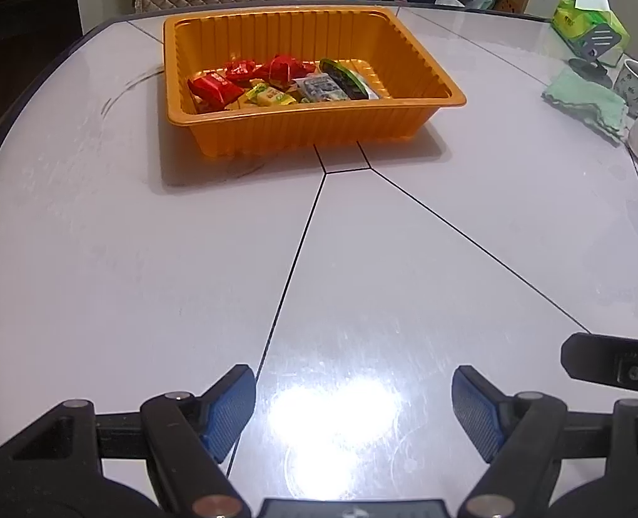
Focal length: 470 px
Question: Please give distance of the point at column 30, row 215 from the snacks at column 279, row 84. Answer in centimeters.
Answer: 29.0 cm

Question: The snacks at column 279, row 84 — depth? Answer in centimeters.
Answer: 48.3 cm

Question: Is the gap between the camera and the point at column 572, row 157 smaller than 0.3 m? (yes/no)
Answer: no

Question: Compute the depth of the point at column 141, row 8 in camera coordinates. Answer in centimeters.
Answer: 107.0 cm

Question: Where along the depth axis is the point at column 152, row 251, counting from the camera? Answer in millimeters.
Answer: 358 mm

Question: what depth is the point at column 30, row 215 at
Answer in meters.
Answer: 0.366 m

